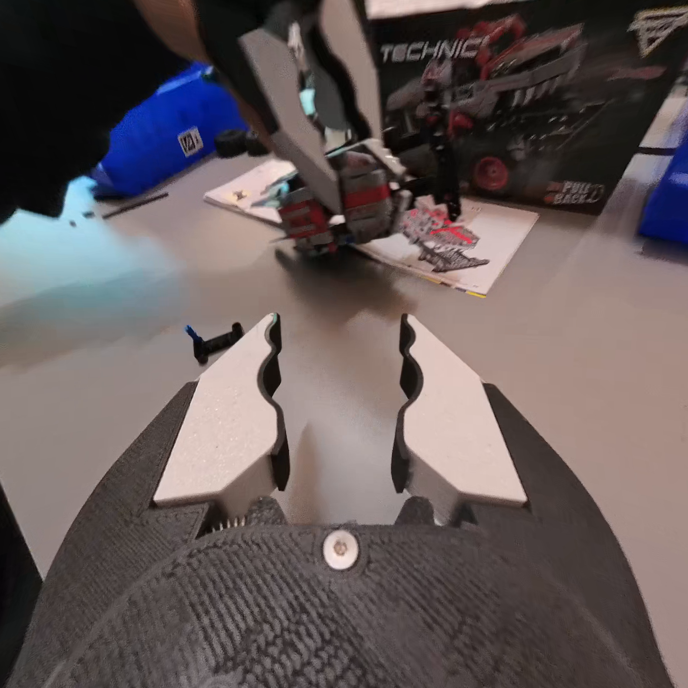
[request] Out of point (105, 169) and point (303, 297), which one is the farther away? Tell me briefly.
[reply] That's point (105, 169).
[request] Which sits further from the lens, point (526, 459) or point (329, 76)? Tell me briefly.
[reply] It would be point (329, 76).
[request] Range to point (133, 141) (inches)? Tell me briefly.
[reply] The depth is 16.3 inches.
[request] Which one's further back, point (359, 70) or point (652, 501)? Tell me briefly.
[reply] Point (359, 70), by depth.
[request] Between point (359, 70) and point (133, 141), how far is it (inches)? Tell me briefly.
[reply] Estimated: 15.9 inches.
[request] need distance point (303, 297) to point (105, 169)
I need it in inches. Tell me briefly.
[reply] 15.0 inches
